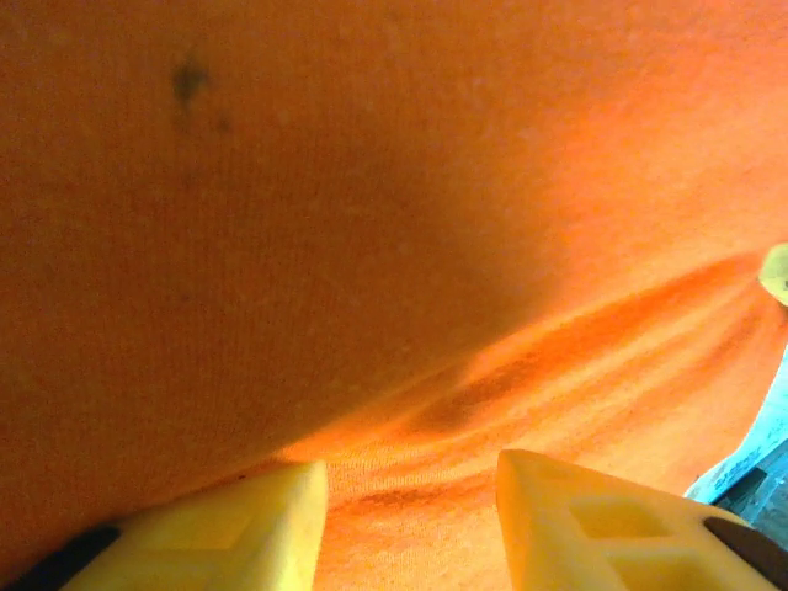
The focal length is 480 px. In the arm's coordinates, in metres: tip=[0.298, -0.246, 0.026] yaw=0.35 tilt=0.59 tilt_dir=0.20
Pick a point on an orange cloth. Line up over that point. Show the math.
Orange cloth: at (398, 240)
Where the gripper would land: (382, 441)
Error right in the picture ≈ 0.004 m
Error up in the picture ≈ 0.045 m
Picture right, in the arm's axes = (cos(yaw), sin(yaw)) = (cos(0.35), sin(0.35)) = (0.939, 0.343)
Picture up, in the arm's axes = (-sin(yaw), cos(yaw)) = (-0.343, 0.939)
Move = error right × picture right + error up × picture up = 0.004 × (0.939, 0.343) + 0.045 × (-0.343, 0.939) = (-0.012, 0.044) m
Target = tip + move = (0.298, -0.246) + (-0.012, 0.044) = (0.286, -0.202) m
Length of the move = √((-0.012)² + 0.044²) = 0.046 m
Lined up already (within 0.02 m)? 0.046 ≥ 0.02, so no
